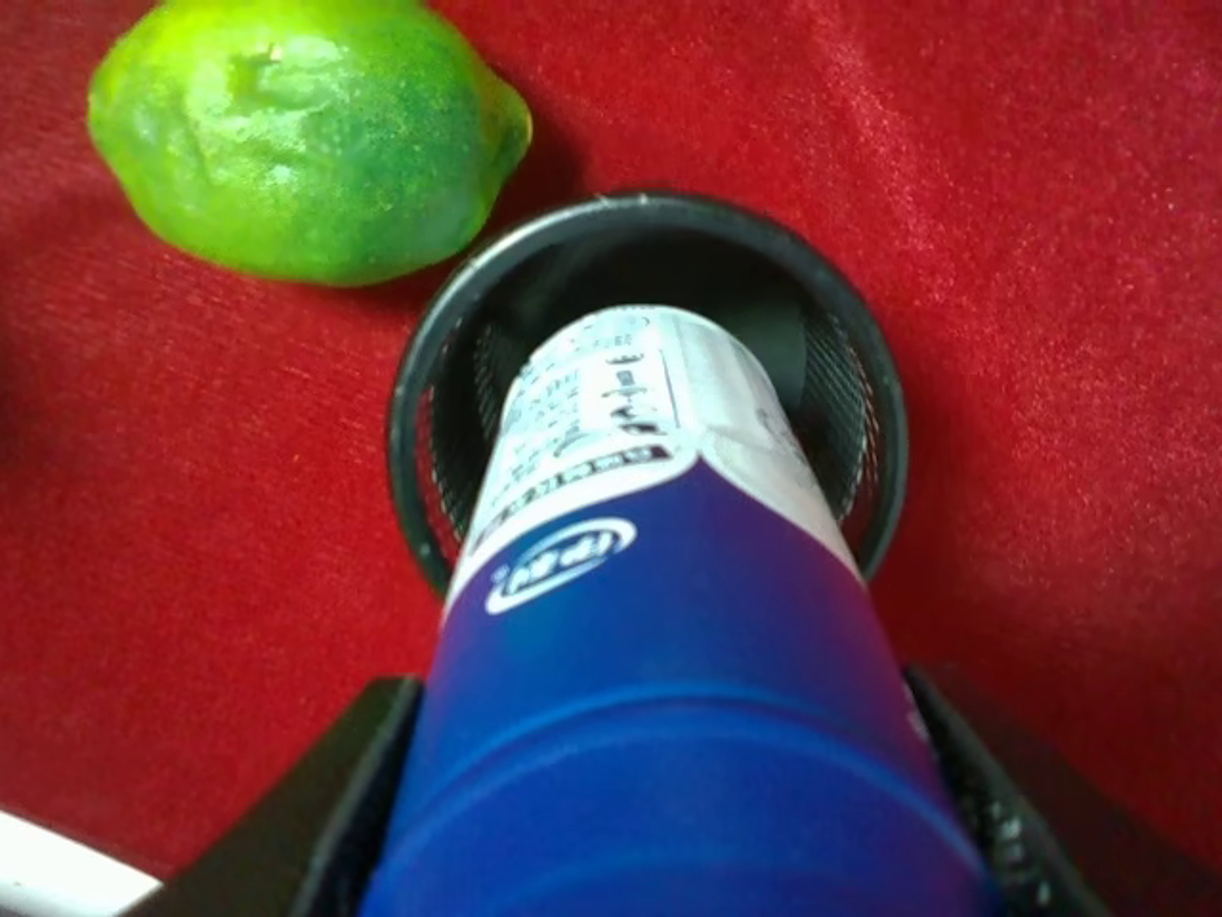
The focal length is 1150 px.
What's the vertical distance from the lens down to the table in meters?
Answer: The camera is at 0.289 metres.
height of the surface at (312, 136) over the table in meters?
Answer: Its height is 0.061 metres.
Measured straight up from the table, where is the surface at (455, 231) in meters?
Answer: Its height is 0.042 metres.
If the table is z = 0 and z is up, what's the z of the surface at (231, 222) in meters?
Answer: Its height is 0.059 metres.
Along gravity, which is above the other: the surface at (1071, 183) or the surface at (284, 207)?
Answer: It's the surface at (284, 207).
